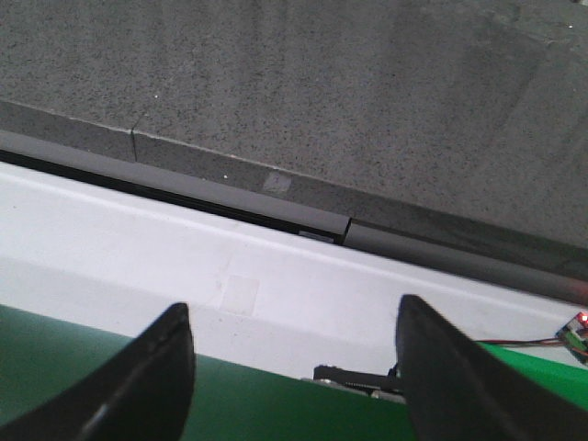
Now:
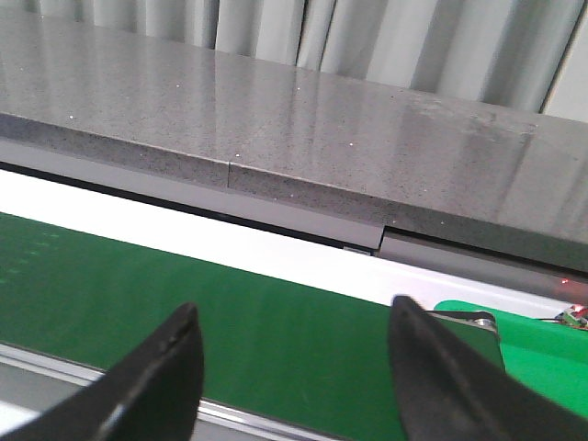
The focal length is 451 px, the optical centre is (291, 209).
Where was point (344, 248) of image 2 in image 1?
[301, 233]
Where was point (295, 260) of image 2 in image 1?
[231, 262]
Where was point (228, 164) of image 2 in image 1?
[130, 134]
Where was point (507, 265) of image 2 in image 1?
[505, 265]
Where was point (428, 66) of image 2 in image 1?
out of view
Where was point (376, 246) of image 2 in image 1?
[340, 232]
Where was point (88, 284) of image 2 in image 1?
out of view
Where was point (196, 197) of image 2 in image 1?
[98, 168]
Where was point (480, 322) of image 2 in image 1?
hidden
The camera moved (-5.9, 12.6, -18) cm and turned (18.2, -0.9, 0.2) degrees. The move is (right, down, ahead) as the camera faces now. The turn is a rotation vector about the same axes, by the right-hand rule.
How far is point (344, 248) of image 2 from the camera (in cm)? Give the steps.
Same point in image 1: (301, 233)
Lens distortion: small
Corrected for the turn = (301, 233) rotated by (-18.2, 0.9, -0.2) degrees = (309, 384)
Shift in y = 384 - 248 = 136 px
Pixels from centre = 384 - 209 = 175 px
Depth = (focal length * move down - pixels from centre * move ahead) / shift = (451 * 12.6 - 175 * (-18)) / 136 = (5682.6 - (-3150)) / 136 = 8832.6 / 136 = 64.9 cm
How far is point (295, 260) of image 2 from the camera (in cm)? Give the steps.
Same point in image 1: (231, 262)
Lens distortion: small
Corrected for the turn = (231, 262) rotated by (-18.2, 0.9, -0.2) degrees = (233, 418)
Shift in y = 418 - 260 = 158 px
Pixels from centre = 418 - 209 = 209 px
Depth = (focal length * move down - pixels from centre * move ahead) / shift = (451 * 12.6 - 209 * (-18)) / 158 = (5682.6 - (-3762)) / 158 = 9444.6 / 158 = 59.8 cm
